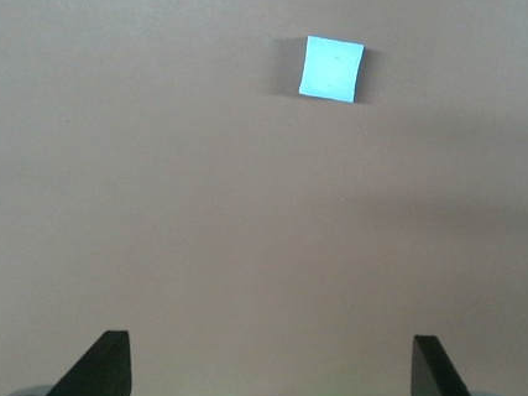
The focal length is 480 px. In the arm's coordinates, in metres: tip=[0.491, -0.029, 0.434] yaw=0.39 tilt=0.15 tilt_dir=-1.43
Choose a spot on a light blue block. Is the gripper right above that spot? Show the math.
Light blue block: at (332, 61)
Spot straight below the gripper: (306, 148)
Gap right in the picture: about 0.030 m
Gap up in the picture: about 0.104 m
Picture right, in the arm's axes = (cos(yaw), sin(yaw)) = (cos(0.39), sin(0.39)) = (0.925, 0.380)
Picture up, in the arm's axes = (-sin(yaw), cos(yaw)) = (-0.380, 0.925)
Move = gap right * picture right + gap up * picture up = 0.030 * (0.925, 0.380) + 0.104 * (-0.380, 0.925) = (-0.012, 0.108) m
Target = tip + move = (0.491, -0.029) + (-0.012, 0.108) = (0.479, 0.079) m
Length of the move = sqrt((-0.012)^2 + 0.108^2) = 0.109 m
Lined up (within 0.02 m)? 0.109 >= 0.02, so no
